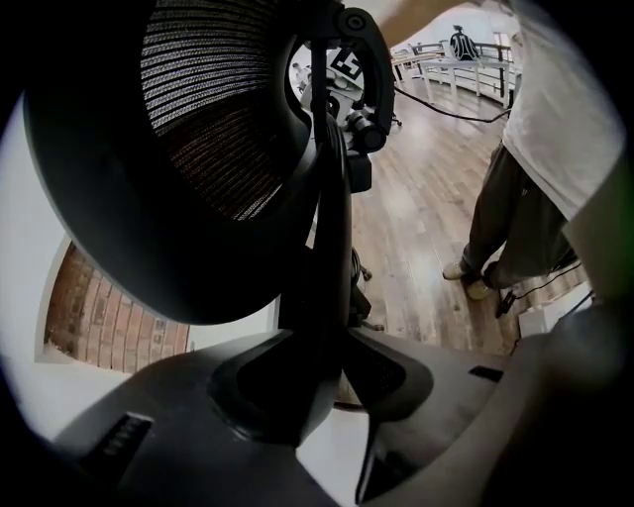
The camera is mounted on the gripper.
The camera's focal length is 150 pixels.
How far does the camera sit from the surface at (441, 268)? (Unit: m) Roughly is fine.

About 0.83 metres

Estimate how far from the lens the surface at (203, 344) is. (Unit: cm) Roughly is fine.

About 54 centimetres

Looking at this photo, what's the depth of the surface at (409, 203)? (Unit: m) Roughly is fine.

About 1.15 metres

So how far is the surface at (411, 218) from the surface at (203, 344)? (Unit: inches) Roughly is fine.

About 62 inches

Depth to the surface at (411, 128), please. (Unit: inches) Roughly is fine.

About 62 inches

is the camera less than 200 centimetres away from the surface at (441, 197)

Yes

